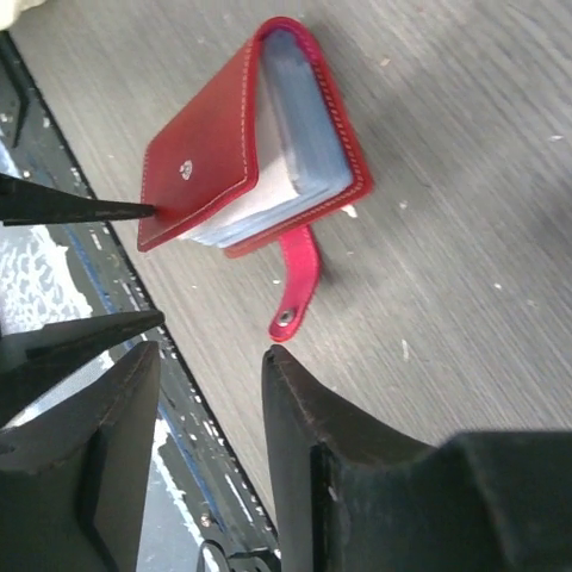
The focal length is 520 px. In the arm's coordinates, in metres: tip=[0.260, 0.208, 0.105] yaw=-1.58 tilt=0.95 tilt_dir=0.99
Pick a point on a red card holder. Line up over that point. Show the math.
Red card holder: at (200, 160)
Spot straight below the gripper: (396, 273)
Offset right in the image: about -0.068 m
Offset up in the image: about 0.040 m
Image right, in the arm's axes = (cos(yaw), sin(yaw)) = (cos(-1.58), sin(-1.58)) = (-0.009, -1.000)
Image up, in the arm's axes = (-sin(yaw), cos(yaw)) = (1.000, -0.009)
Move = offset right * image right + offset up * image up = -0.068 * (-0.009, -1.000) + 0.040 * (1.000, -0.009) = (0.041, 0.068) m
New position = tip + move = (0.260, 0.208) + (0.041, 0.068) = (0.301, 0.276) m
Distance to move = sqrt(0.041^2 + 0.068^2) = 0.079 m
Lined up before moving (within 0.02 m)? 0.079 >= 0.02, so no
